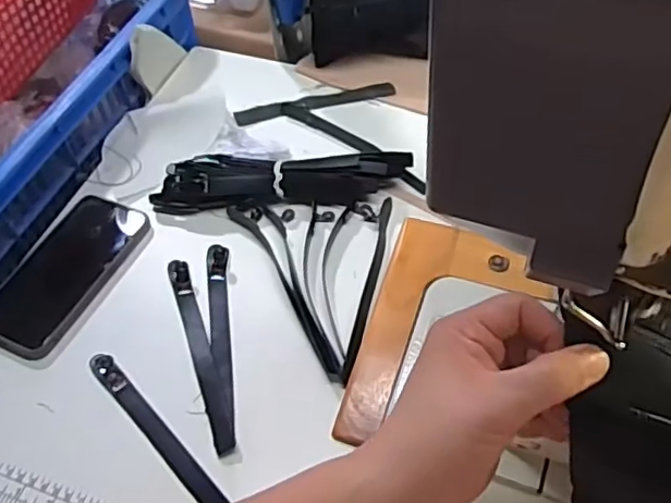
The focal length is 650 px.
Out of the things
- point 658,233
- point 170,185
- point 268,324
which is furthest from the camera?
point 170,185

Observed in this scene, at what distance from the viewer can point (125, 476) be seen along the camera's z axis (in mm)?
456

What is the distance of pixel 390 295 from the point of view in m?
0.514

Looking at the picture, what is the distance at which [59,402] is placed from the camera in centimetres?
49.7

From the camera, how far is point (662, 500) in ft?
0.911

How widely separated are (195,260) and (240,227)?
0.171ft

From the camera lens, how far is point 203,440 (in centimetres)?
46.9

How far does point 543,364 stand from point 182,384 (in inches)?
11.84

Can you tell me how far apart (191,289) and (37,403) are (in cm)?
14.4

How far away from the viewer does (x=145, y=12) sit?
0.684 metres

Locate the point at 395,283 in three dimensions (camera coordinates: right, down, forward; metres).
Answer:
(0.048, 0.026, 0.519)

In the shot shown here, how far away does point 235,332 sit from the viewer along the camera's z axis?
52.4 centimetres

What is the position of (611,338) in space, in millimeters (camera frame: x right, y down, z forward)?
(118, 37, 280)

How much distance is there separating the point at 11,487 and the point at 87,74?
1.241ft

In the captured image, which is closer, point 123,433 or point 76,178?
point 123,433

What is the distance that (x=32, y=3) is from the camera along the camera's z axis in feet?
2.143

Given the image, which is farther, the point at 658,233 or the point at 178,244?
the point at 178,244

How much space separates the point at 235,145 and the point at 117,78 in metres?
0.150

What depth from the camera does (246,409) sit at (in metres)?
0.483

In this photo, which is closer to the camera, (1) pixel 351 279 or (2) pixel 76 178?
(1) pixel 351 279

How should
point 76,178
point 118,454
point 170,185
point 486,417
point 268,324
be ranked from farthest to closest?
point 76,178 > point 170,185 > point 268,324 > point 118,454 > point 486,417

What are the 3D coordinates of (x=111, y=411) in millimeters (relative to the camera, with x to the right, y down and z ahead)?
(-166, 118, 485)

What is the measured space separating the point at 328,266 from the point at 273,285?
0.049 meters
